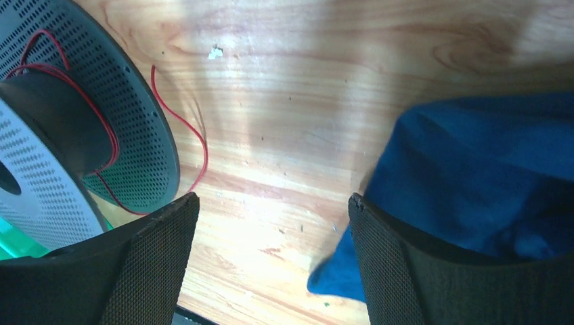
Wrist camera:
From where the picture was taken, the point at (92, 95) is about 20 centimetres away.
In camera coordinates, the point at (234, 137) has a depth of 17 centimetres.
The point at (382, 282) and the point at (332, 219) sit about 8 centimetres from each other.
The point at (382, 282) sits 10 centimetres from the camera.
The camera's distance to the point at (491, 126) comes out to 9 centimetres.
